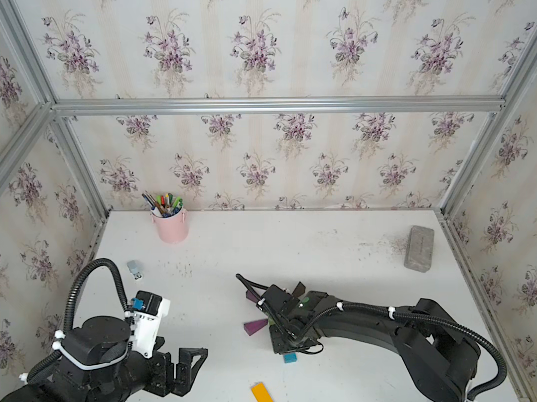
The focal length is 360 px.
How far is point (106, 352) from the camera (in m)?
0.423
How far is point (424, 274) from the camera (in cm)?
106.0
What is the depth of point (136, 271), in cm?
102.4
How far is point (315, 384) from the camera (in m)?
0.860
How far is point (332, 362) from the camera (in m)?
0.903
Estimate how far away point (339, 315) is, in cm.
60.8
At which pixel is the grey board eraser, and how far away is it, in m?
(420, 243), 1.104 m
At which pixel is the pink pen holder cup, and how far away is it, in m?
(171, 234), 1.129 m
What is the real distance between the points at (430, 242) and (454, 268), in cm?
10.2
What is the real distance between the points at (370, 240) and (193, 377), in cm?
76.8
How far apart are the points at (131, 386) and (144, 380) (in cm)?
2.5
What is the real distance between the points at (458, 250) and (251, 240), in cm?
67.1
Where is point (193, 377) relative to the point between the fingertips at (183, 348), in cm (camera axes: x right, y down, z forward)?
3.0, 2.6, -6.7
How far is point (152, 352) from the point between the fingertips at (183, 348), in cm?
10.8
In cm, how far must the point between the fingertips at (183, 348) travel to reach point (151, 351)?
10.8
